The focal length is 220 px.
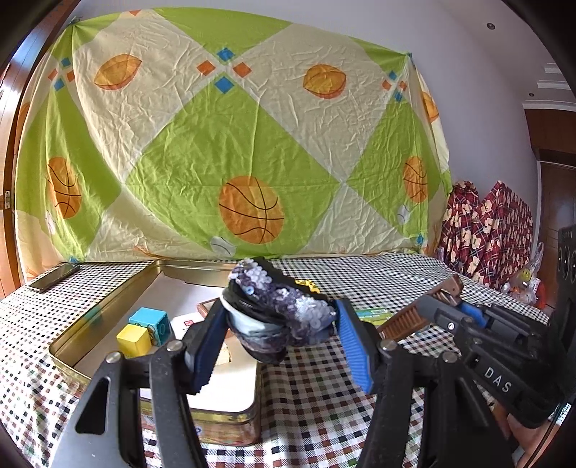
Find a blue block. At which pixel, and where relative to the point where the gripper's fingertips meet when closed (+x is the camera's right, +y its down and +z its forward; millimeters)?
(149, 320), offset (-145, 48, 71)

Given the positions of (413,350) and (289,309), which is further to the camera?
(413,350)

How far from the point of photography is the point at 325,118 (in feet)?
1.639

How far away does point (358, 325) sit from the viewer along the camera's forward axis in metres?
0.089

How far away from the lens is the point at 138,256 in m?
0.467

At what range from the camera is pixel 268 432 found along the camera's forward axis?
12.6cm

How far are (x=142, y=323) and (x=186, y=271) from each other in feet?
0.587

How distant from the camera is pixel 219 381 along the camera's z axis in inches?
6.75

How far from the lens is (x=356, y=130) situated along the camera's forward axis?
0.532 metres

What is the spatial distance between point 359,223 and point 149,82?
67.8 centimetres

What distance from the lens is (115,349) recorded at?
175mm

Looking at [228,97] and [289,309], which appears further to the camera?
[228,97]

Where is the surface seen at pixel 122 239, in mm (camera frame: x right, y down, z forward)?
(-390, -17, 438)

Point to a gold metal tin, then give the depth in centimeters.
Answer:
(108, 306), 20.6 centimeters

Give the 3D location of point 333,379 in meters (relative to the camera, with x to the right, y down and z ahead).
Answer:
(0.052, 0.135, 0.188)

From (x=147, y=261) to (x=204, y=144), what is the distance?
31.8 centimetres

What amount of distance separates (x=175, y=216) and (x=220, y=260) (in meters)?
0.158

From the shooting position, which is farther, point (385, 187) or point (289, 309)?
point (385, 187)

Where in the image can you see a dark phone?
[54, 277]

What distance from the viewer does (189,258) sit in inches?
20.30

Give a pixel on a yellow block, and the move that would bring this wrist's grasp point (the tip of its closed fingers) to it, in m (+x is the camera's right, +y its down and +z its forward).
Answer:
(133,340), offset (-0.149, 0.061, 0.040)
